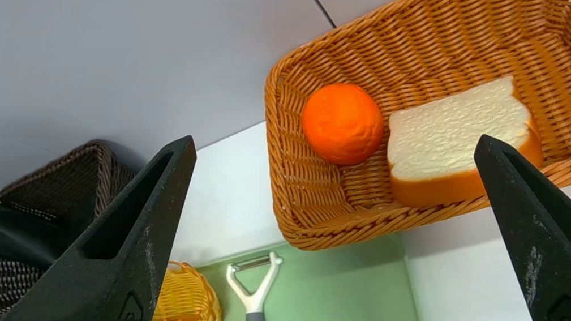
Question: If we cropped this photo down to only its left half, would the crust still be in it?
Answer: No.

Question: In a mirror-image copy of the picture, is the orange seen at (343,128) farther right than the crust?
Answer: Yes.

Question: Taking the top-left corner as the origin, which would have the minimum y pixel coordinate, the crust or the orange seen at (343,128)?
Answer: The orange.

